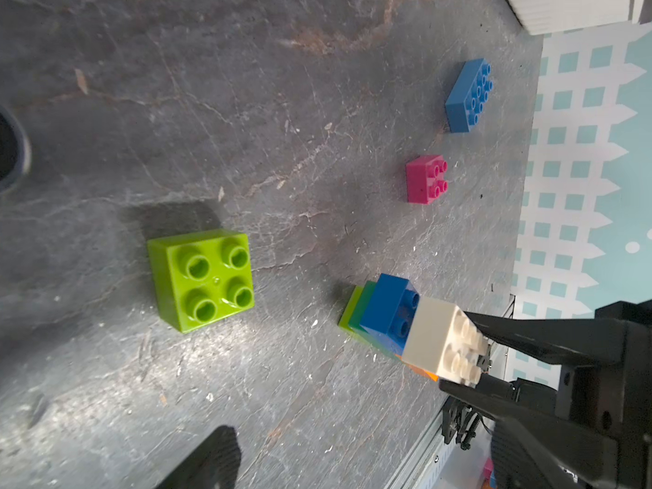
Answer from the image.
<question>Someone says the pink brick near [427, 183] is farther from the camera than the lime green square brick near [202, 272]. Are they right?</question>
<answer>Yes</answer>
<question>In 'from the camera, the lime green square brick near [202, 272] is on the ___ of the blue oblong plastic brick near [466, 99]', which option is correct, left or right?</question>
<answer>Left</answer>
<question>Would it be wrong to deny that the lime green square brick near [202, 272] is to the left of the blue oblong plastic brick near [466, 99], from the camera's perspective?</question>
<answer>Yes</answer>
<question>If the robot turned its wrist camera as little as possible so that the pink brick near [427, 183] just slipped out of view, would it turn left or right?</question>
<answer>Left</answer>
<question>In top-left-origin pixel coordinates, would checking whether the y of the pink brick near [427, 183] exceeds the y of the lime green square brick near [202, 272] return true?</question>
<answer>No</answer>
